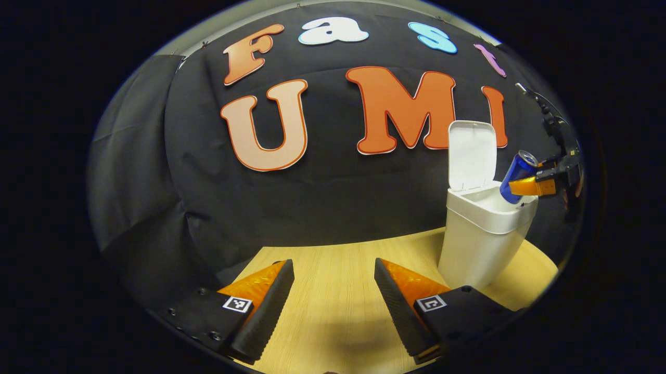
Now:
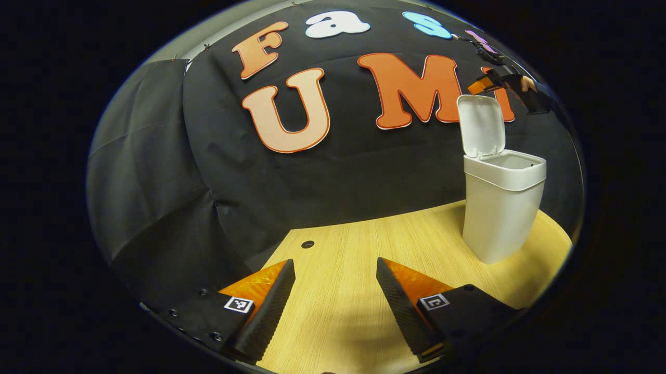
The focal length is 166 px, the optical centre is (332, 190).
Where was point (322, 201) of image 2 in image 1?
[294, 223]
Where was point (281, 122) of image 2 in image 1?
[257, 137]
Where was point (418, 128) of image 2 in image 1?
[401, 154]
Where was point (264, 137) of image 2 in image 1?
[238, 152]
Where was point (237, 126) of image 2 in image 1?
[215, 135]
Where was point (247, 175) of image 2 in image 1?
[220, 189]
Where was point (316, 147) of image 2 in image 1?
[291, 168]
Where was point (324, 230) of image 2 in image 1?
[296, 250]
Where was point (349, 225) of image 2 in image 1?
[321, 247]
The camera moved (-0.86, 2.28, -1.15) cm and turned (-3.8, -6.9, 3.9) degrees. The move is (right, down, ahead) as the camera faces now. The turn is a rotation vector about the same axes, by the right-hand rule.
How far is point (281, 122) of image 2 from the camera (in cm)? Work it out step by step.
Same point in image 1: (257, 137)
Lens distortion: too large to triangulate
Depth by eye ≈ 20.6 cm
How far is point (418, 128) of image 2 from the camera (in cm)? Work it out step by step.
Same point in image 1: (401, 154)
Lens distortion: too large to triangulate
Depth by eye ≈ 18.0 cm
